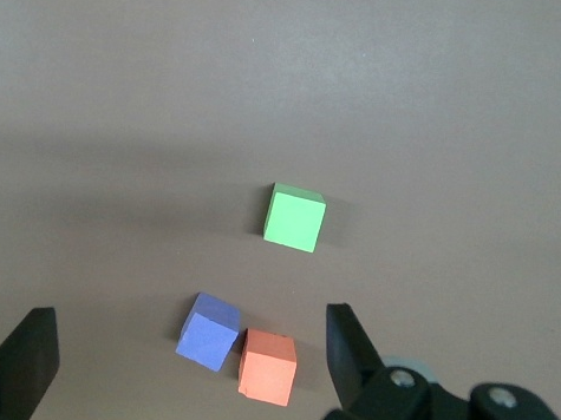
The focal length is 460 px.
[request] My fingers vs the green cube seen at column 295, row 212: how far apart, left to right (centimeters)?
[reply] Right by 9.8 centimeters
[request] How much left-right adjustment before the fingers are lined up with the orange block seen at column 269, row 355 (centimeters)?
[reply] Right by 7.1 centimeters
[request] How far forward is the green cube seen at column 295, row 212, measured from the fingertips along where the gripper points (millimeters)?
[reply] Around 359 millimeters
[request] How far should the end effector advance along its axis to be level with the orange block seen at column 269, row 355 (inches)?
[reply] Around 14.4 inches
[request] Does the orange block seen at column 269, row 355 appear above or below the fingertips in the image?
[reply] Below
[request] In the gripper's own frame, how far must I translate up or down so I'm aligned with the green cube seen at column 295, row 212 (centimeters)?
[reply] Down by 6.1 centimeters
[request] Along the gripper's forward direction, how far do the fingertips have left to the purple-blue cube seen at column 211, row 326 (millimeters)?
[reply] Around 363 millimeters
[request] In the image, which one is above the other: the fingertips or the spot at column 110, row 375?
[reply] The fingertips
